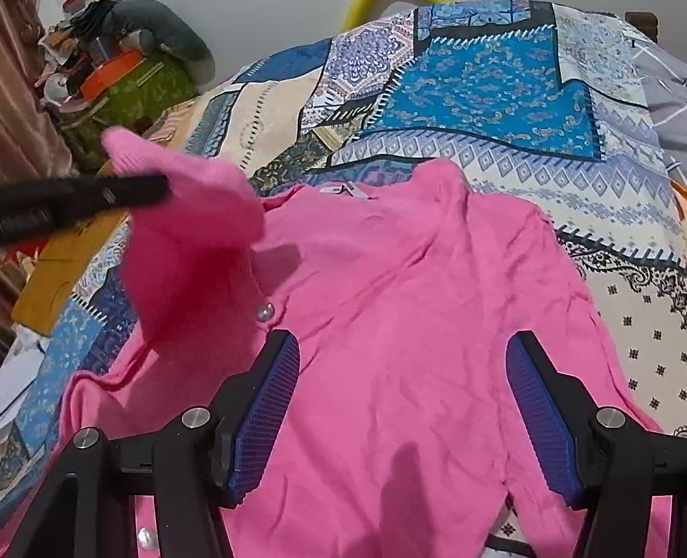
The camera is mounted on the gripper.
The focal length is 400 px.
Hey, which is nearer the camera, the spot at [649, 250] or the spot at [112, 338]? spot at [649, 250]
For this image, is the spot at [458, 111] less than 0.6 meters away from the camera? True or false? true
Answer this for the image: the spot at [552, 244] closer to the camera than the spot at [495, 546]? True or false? false
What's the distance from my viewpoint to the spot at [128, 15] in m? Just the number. 1.180
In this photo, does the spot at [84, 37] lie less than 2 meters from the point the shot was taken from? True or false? true
